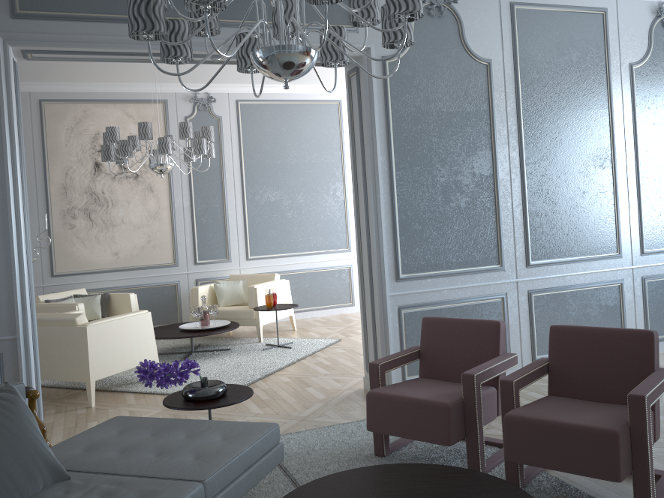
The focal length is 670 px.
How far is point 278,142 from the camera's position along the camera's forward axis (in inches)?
304

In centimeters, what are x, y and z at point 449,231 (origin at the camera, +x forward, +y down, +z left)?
(439, -12, -77)

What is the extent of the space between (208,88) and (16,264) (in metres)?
4.34

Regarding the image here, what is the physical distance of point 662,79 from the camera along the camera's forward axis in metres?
5.01

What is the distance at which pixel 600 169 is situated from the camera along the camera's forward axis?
482cm

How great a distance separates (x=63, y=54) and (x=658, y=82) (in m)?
4.19

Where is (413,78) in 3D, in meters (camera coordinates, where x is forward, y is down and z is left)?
(4.28, -1.11, -0.53)

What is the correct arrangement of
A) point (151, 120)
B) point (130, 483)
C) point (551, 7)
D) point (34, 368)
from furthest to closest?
point (151, 120) → point (551, 7) → point (34, 368) → point (130, 483)

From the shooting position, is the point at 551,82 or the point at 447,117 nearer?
the point at 447,117

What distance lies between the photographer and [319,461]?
3246 millimetres

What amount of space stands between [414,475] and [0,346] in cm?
231

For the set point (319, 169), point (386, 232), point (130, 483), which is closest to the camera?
point (130, 483)

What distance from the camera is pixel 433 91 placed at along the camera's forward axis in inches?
171

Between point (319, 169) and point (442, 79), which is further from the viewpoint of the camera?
point (319, 169)

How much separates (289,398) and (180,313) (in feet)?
10.7

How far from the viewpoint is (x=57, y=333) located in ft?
15.4

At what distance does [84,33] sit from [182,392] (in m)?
2.01

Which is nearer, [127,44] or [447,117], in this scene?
[127,44]

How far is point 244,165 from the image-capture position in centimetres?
760

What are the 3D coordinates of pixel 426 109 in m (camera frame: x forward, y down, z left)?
(4.31, -0.91, -0.62)

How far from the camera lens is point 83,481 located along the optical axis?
7.28 feet

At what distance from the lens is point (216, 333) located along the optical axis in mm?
5849

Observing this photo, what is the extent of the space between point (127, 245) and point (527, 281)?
4.40 metres
